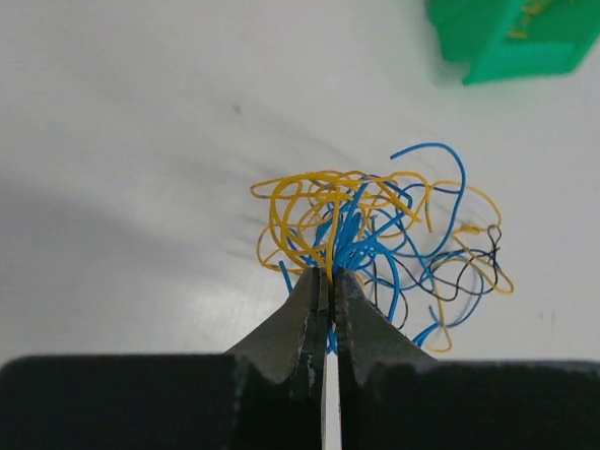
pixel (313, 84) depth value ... 273 millimetres
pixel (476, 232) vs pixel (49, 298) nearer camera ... pixel (49, 298)
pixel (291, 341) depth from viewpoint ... 84 millimetres
